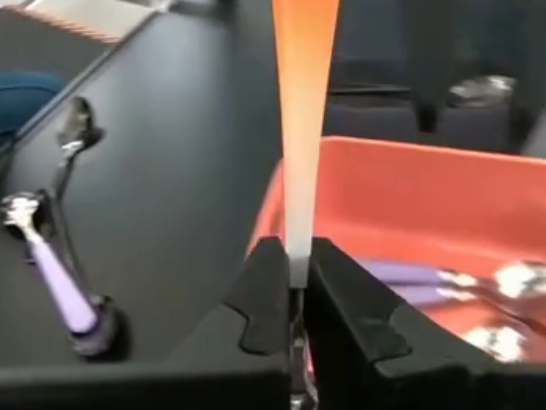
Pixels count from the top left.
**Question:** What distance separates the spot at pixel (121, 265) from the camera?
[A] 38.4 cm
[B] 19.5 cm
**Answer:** A

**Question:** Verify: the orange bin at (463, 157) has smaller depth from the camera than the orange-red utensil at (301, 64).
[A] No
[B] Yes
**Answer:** A

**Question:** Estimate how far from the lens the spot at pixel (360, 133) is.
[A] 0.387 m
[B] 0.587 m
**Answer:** A

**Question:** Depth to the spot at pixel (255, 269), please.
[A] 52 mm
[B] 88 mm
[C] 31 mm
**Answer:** B

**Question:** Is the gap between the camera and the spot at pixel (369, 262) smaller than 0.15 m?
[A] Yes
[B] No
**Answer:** B

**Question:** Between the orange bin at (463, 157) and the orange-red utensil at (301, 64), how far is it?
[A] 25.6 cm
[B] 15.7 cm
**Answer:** A

